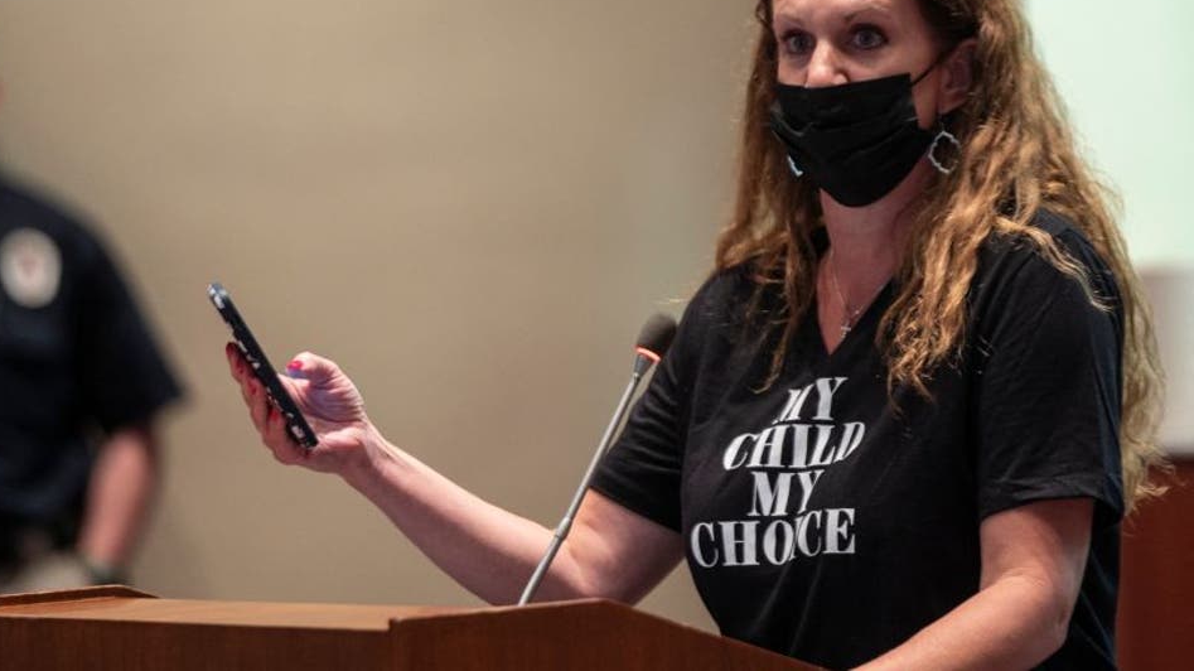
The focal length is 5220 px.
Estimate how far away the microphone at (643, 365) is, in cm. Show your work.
Edges: (669, 311), (521, 604)
Physical size across the view ≈ 31.1 cm
Size in the image = √((669 - 521)² + (604 - 311)²) = 328 px
Depth = focal length · physical size / size in the image = 5220 · 31.1 / 328 = 494.9 cm
